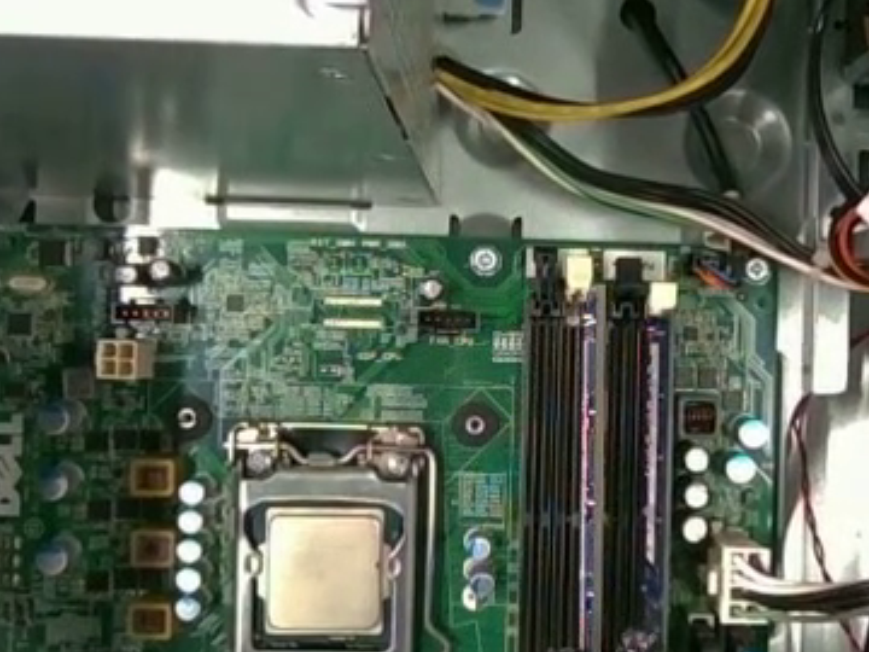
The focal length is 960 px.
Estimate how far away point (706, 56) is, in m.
0.269
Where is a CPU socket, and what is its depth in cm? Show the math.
Location: (334, 503)
Endpoints: (237, 561), (426, 561)
Apparent size = 426 - 237 = 189 px
Actual size ≈ 4.8 cm
Depth = focal length * actual size / apparent size = 960 * 4.8 / 189 = 24.4 cm
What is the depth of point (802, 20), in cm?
26.9
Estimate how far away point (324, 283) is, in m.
0.253
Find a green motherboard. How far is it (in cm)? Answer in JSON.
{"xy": [61, 467], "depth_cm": 24.7}
